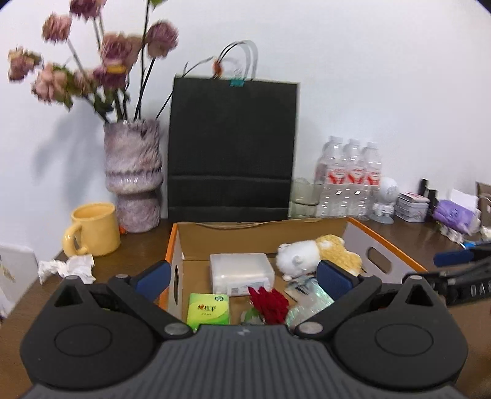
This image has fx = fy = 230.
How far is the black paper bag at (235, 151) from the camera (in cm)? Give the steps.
Physical size: about 25.1 cm
Opposite edges: (168, 147), (294, 155)
Size in the image = sqrt((294 - 168)^2 + (155 - 147)^2) = 126 px
Depth = focal length * physical size / size in the image = 230 * 25.1 / 126 = 45.8 cm
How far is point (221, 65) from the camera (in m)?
0.424
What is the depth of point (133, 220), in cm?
45.7
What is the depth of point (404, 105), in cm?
56.9
